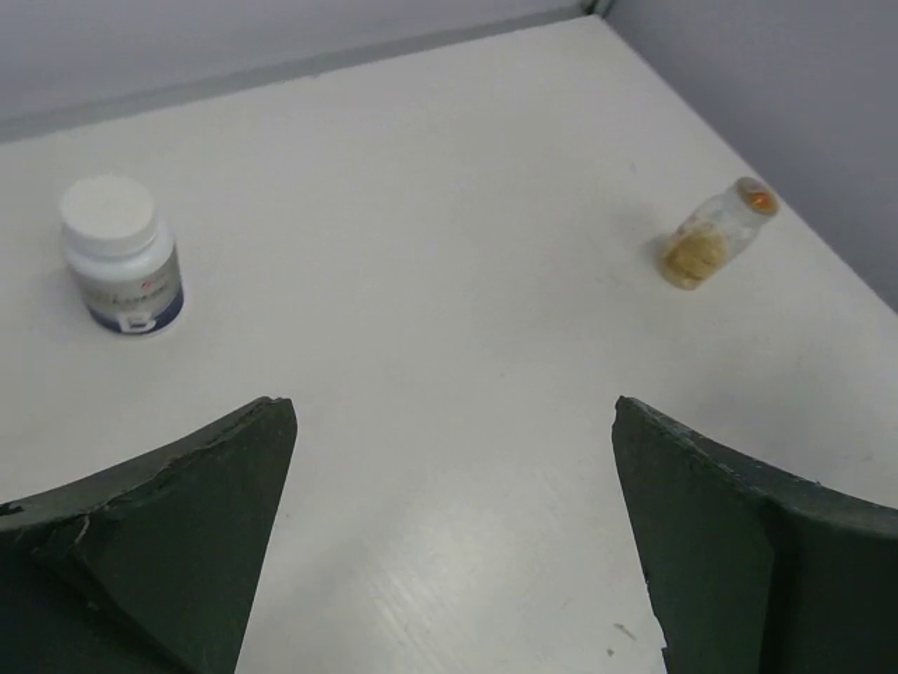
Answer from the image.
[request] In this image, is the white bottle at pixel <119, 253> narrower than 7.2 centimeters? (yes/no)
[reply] yes
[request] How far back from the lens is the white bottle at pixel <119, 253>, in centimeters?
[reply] 25.6
